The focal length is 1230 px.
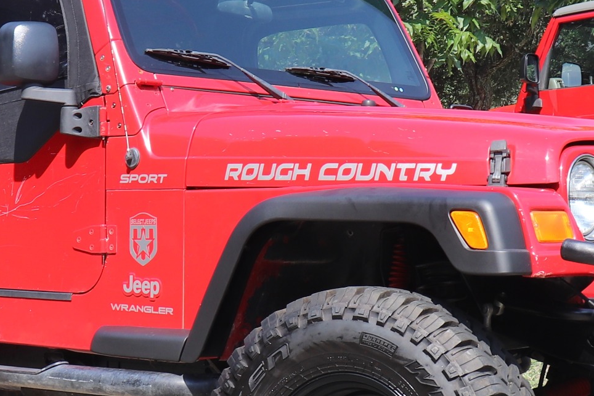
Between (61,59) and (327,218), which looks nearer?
(327,218)

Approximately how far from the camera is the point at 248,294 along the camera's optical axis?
4.15 metres

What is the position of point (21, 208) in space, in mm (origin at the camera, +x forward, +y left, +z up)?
(4727, 1051, -41)

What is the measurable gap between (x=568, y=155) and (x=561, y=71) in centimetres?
715

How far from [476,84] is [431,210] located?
32.1 feet

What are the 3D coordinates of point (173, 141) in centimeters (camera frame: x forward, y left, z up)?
(424, 42, 19)

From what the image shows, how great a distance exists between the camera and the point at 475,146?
11.7ft

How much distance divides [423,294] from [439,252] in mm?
152

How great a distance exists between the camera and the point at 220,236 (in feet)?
13.2

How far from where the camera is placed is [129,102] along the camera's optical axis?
14.5ft

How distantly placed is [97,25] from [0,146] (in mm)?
653

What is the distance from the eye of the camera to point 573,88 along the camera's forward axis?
10.2 meters

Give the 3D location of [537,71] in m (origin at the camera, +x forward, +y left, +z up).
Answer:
(10.04, -1.95, 1.02)

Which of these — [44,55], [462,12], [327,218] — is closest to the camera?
[327,218]

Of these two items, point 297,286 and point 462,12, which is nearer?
point 297,286

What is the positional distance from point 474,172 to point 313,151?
1.85 ft

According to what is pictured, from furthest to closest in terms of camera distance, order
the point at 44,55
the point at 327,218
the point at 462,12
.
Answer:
1. the point at 462,12
2. the point at 44,55
3. the point at 327,218

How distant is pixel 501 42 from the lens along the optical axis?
511 inches

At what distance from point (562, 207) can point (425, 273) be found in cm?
64

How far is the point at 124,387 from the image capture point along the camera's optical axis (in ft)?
13.9

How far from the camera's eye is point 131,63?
14.8ft

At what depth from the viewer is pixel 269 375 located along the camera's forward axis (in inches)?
146
